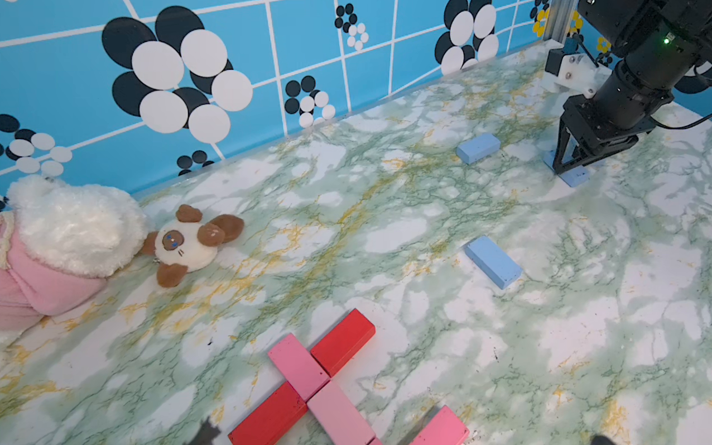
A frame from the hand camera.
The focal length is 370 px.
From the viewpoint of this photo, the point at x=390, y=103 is 660 millimetres away.
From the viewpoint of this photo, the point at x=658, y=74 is 342 millimetres away.
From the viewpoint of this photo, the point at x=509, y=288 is 399 millimetres away.
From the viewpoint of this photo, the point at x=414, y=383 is 345 millimetres away.
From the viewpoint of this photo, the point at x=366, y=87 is 685 millimetres away.
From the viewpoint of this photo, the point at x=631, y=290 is 383 millimetres away.
